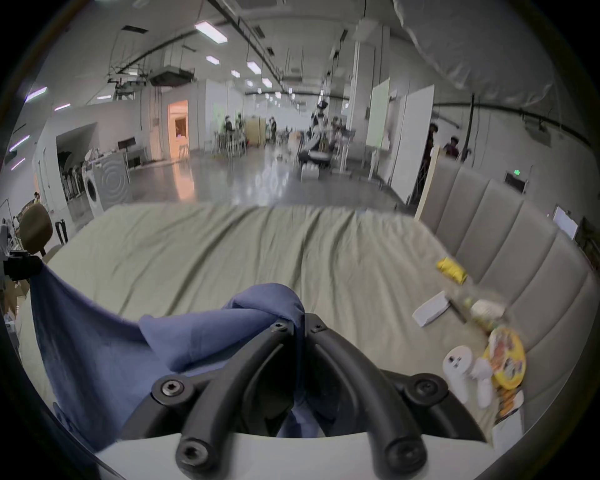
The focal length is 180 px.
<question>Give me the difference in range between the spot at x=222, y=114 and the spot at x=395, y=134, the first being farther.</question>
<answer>2.81m</answer>
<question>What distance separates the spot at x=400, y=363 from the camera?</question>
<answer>0.26m</answer>
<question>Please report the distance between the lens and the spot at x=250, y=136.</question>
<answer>5.73m</answer>
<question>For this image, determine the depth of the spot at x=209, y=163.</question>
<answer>4.18m</answer>
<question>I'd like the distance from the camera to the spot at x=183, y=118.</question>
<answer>4.82m</answer>
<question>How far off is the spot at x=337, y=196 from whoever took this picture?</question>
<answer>2.47m</answer>
